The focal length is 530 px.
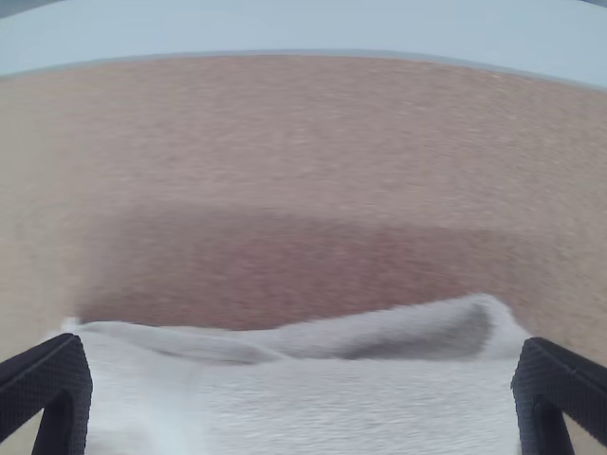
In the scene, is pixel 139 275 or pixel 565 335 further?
pixel 139 275

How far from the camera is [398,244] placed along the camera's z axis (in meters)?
0.24

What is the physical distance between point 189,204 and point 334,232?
74mm

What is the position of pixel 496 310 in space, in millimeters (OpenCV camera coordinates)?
(87, 34, 231)

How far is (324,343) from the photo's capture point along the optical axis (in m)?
0.24

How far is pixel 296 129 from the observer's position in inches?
9.96

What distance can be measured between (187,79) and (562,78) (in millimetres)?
204

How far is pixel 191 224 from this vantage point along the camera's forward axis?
25.6 cm

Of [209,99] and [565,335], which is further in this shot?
[209,99]

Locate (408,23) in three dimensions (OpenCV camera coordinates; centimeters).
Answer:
(5.2, -11.5, 25.2)

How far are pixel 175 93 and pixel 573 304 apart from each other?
0.763 feet

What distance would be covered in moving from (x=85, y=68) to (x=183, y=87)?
0.234ft

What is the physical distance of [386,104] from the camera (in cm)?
24.8

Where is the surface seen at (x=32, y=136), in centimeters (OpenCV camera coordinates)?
(-17.0, -6.3, 27.1)

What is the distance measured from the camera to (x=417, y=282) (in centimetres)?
23.9

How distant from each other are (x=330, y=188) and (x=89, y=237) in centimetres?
13.3

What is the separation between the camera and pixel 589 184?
230 mm

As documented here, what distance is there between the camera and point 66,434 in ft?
0.28

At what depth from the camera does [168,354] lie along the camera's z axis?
25.6 centimetres

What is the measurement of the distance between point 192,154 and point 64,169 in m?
0.08
